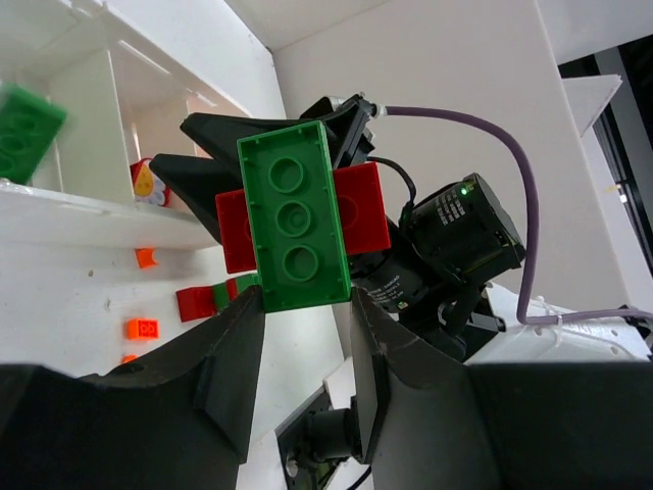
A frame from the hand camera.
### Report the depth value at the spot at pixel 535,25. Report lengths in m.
0.759 metres.

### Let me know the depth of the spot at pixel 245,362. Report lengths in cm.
10.7 centimetres.

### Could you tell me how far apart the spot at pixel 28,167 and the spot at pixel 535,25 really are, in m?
0.867 metres.

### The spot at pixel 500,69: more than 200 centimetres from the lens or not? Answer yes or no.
No.

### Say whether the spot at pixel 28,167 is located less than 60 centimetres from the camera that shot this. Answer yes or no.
Yes.

